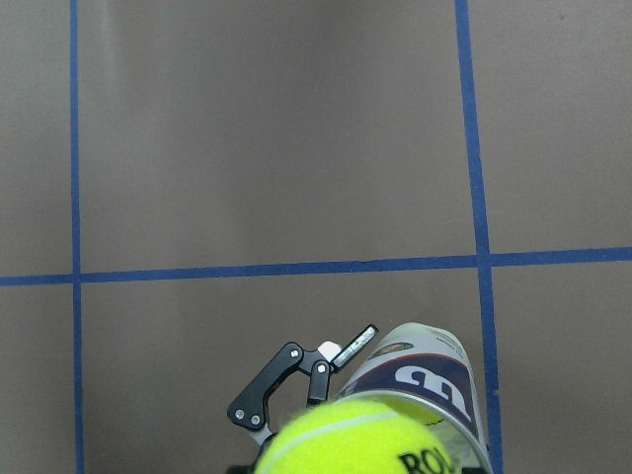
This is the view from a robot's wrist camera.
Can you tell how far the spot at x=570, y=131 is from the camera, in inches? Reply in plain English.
Measured from the camera, the spot at x=570, y=131 is 13.8 inches away.
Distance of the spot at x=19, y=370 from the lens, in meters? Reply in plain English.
Measured from the camera, the spot at x=19, y=370 is 0.492 meters away.
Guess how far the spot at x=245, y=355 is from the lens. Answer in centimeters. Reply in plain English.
Relative to the camera, the spot at x=245, y=355 sits at a depth of 41.8 centimeters.
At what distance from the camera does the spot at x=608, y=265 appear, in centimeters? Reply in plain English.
The estimated depth of the spot at x=608, y=265 from the camera is 33.8 centimeters.
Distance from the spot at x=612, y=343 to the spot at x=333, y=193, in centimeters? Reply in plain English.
Measured point to point, the spot at x=333, y=193 and the spot at x=612, y=343 are 24.4 centimeters apart.
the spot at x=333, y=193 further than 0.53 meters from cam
Nope.
